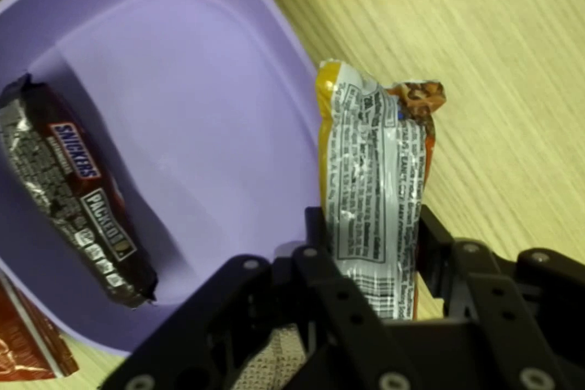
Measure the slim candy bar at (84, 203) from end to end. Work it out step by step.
True span ≈ 12.1 cm
Endpoints: (6, 87), (148, 299)
Apparent span = √((148 - 6)² + (299 - 87)²) = 255 px
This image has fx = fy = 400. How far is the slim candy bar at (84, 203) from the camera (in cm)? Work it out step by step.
Distance from the camera = focal length × true span / apparent span = 400 × 12.1 / 255 = 19.0 cm
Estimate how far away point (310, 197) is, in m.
0.22
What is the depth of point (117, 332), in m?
0.22
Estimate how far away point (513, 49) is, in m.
0.20
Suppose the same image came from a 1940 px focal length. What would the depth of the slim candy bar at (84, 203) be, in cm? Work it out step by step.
Distance from the camera = focal length × true span / apparent span = 1940 × 12.1 / 255 = 92.1 cm
